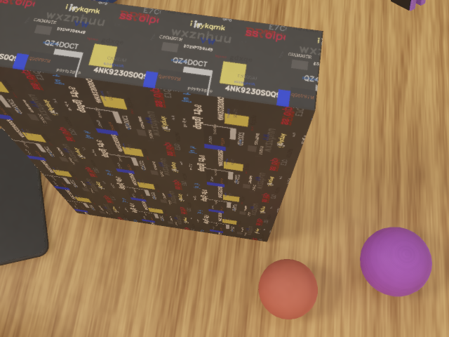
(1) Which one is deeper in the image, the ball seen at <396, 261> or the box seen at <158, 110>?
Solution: the ball
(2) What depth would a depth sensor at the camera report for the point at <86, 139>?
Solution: 359 millimetres
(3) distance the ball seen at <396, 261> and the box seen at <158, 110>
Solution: 288 millimetres
